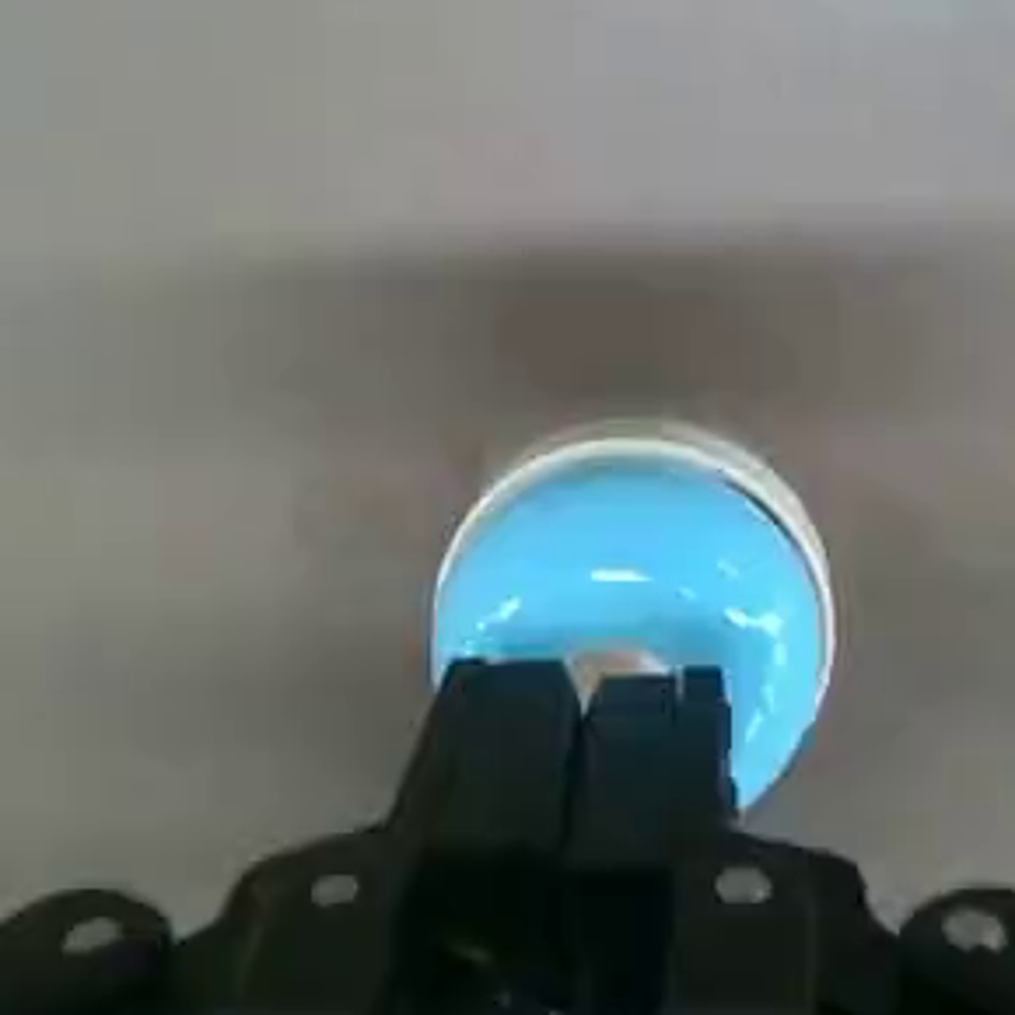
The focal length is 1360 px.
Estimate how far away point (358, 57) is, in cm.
20.6
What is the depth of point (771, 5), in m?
0.20
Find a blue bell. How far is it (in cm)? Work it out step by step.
Pixel: (631, 582)
Endpoints: (466, 516), (830, 662)
Size in pixels = sqrt((830 - 466)^2 + (662 - 516)^2) = 392 px
Physical size: about 5.9 cm
Distance = focal length * physical size / size in pixels = 1360 * 5.9 / 392 = 20.5 cm
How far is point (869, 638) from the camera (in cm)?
21.7
